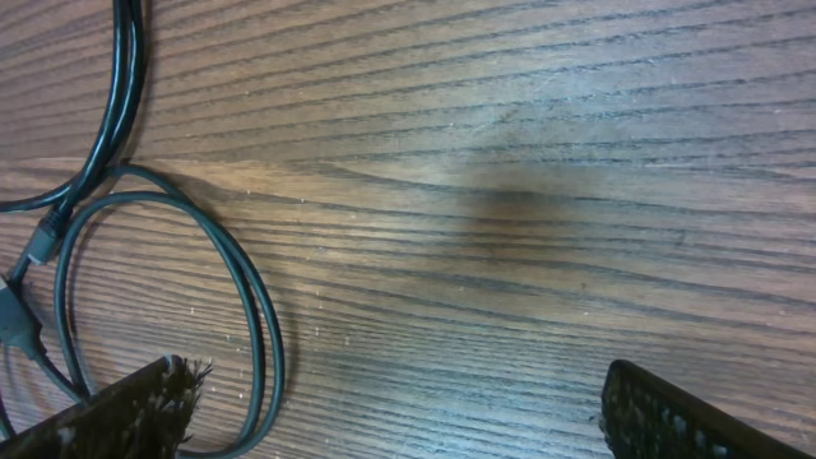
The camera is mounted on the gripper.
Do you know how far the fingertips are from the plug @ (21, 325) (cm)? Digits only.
21.3
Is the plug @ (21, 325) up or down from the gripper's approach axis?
down
